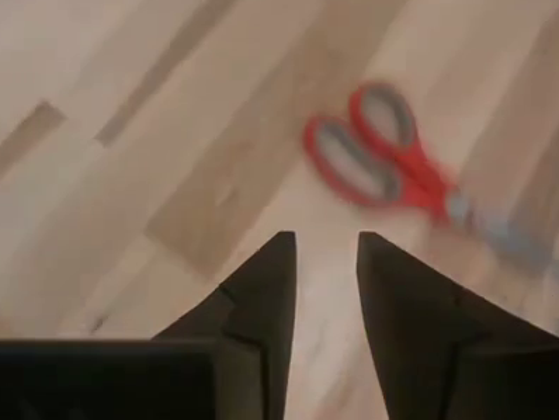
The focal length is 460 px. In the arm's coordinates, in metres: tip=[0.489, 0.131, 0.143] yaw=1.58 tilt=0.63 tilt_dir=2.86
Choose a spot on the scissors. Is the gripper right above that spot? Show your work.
Scissors: at (374, 165)
Where the gripper would land: (248, 266)
Error right in the picture: about 0.077 m
Error up in the picture: about 0.062 m
Picture right, in the arm's axes = (cos(yaw), sin(yaw)) = (cos(1.58), sin(1.58)) = (-0.009, 1.000)
Picture up, in the arm's axes = (-sin(yaw), cos(yaw)) = (-1.000, -0.009)
Move = error right * picture right + error up * picture up = 0.077 * (-0.009, 1.000) + 0.062 * (-1.000, -0.009) = (-0.063, 0.076) m
Target = tip + move = (0.489, 0.131) + (-0.063, 0.076) = (0.426, 0.207) m
Length of the move = sqrt((-0.063)^2 + 0.076^2) = 0.099 m
Lined up (within 0.02 m)? 0.099 >= 0.02, so no
